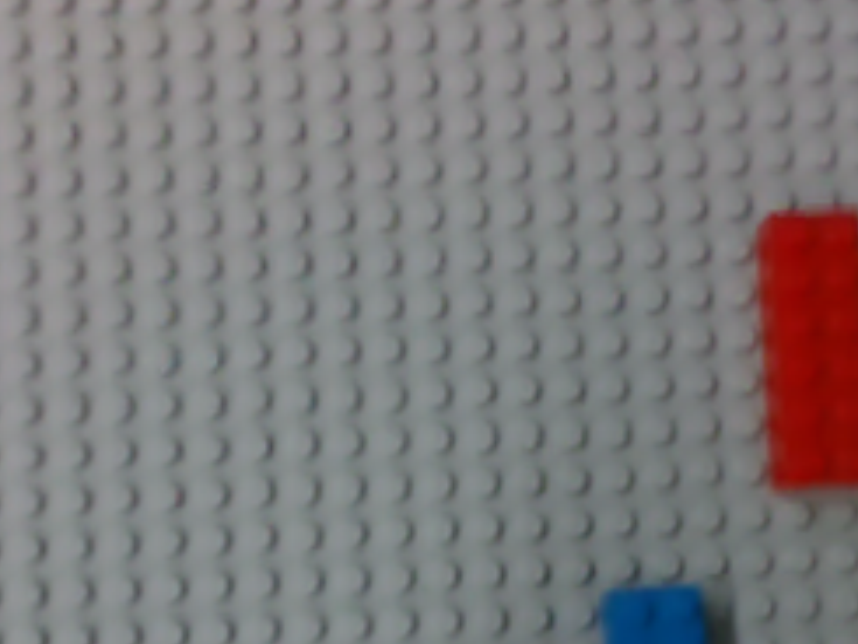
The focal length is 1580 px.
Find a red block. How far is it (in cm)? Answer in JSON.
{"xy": [807, 243], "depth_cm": 27.3}
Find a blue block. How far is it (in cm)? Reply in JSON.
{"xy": [649, 617], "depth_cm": 26.8}
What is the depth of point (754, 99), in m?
0.28
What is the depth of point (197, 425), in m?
0.28
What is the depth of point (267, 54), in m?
0.28
